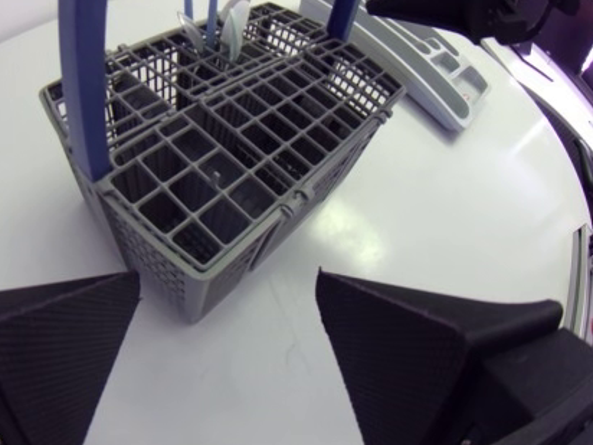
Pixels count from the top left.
[request] Point (186, 163) and point (425, 225): how much farther off is the second one (centimetres)? Answer in JSON.
[reply] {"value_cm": 19.7}
[request] Point (323, 127) and point (507, 257): how much farther off is the second one (centimetres)? Answer in JSON.
[reply] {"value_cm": 18.6}
[request] Point (200, 212) and point (259, 395): how much farther off is the second one (centimetres)? Answer in JSON.
[reply] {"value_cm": 8.1}
[request] What depth would a depth sensor at the camera report for point (193, 274) (centimetres)? Answer in JSON.
[reply] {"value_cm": 11.7}
[request] Distance, point (425, 225) to point (200, 212) (centimetres)? Answer in JSON.
[reply] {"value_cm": 27.5}
